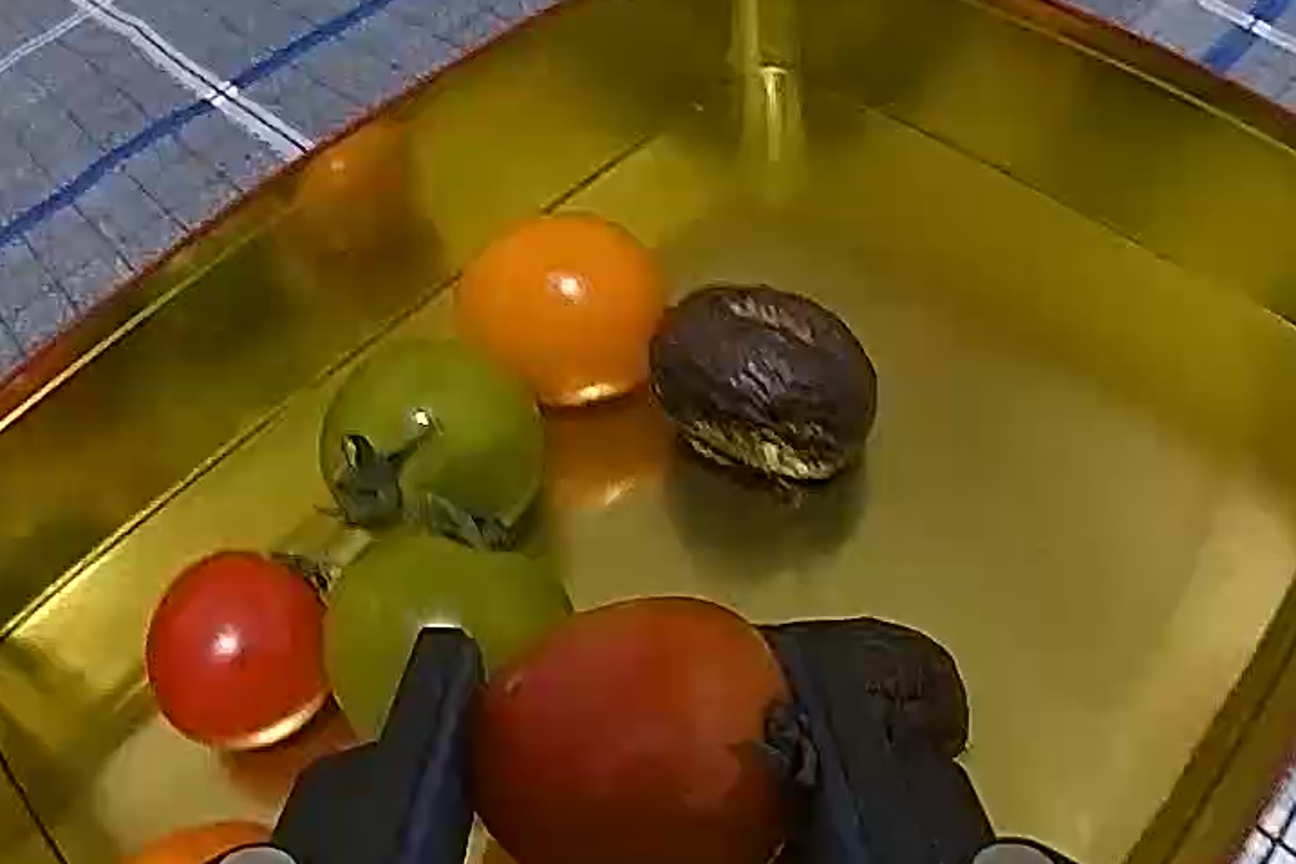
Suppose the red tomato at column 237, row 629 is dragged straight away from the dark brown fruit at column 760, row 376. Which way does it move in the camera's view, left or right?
left

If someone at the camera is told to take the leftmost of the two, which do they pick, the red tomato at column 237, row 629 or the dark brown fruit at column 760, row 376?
the red tomato

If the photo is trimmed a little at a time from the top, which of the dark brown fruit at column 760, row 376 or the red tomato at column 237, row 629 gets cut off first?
the dark brown fruit

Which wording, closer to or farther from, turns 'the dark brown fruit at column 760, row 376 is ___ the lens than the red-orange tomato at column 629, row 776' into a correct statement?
farther from

